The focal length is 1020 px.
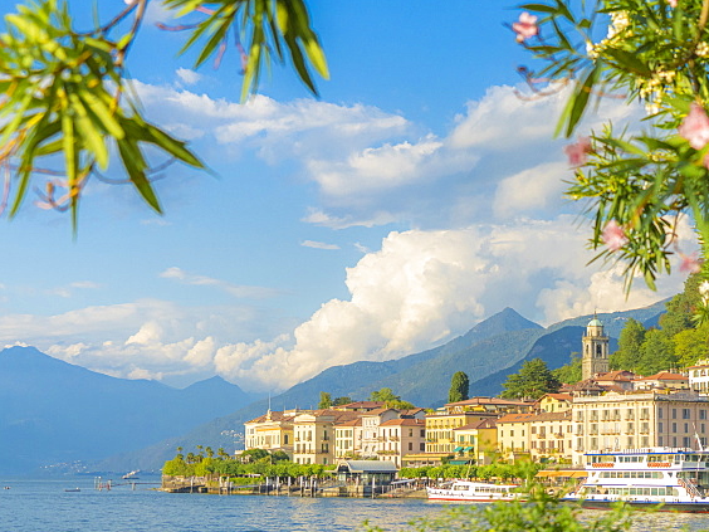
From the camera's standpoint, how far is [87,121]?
2664 mm

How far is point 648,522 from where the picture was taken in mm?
7809

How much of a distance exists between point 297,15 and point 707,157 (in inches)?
50.4

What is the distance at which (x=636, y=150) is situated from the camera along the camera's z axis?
129 inches

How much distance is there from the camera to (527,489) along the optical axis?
6.97 meters

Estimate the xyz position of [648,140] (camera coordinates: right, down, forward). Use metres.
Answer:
(0.93, -0.40, 3.21)

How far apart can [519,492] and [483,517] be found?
43 cm

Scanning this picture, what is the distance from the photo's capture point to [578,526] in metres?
6.25

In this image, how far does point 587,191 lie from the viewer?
660cm

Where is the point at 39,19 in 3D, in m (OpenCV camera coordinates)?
(-0.80, -0.63, 2.73)

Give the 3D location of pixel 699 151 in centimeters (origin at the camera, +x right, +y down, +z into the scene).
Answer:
(108, -36, 317)

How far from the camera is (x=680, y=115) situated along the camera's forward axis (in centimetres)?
530

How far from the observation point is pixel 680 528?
722 cm

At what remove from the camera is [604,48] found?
12.3 feet

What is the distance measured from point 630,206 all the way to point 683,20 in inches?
39.2
